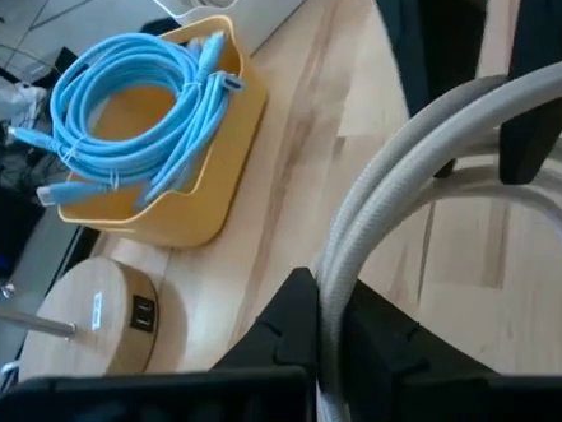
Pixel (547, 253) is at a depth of 21.5 centimeters.
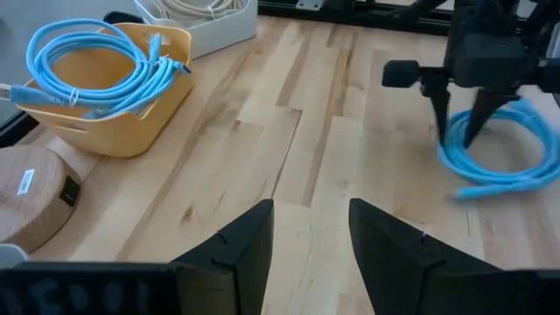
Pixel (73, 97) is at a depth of 32.7 centimeters.
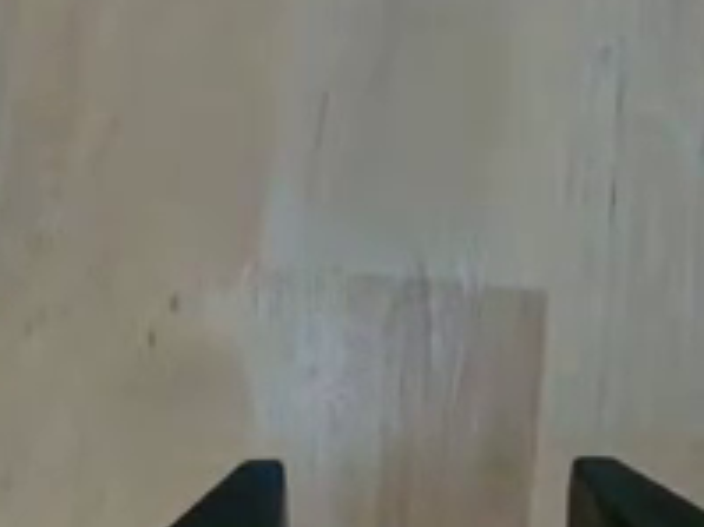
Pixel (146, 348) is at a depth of 17.0 centimeters.
